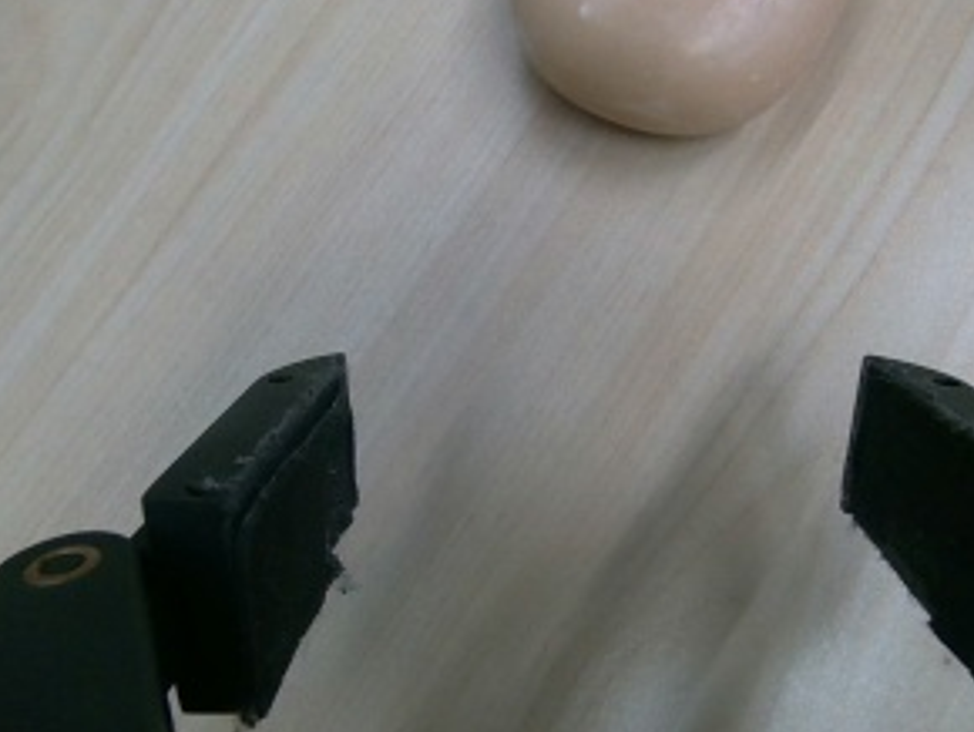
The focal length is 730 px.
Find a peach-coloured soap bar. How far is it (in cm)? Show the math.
Pixel: (673, 38)
Endpoints: (525, 43), (824, 43)
Span in pixels = 824 − 525 = 299 px
True span ≈ 4.9 cm
Depth = focal length × true span ÷ span in pixels = 730 × 4.9 ÷ 299 = 12.0 cm
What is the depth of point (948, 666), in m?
0.118
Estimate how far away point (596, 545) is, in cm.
12.4
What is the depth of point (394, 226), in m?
0.135
